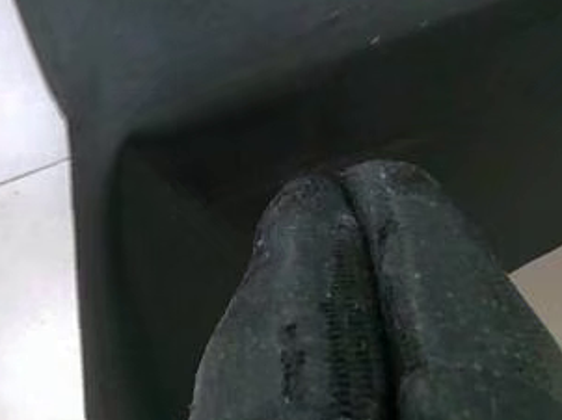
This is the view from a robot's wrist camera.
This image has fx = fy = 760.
The estimated depth of the spot at (x=542, y=337) from the camera is 0.066 metres.
The depth of the spot at (x=508, y=290) is 0.070 metres.
In camera coordinates, the spot at (x=401, y=309) has a depth of 0.068 metres.
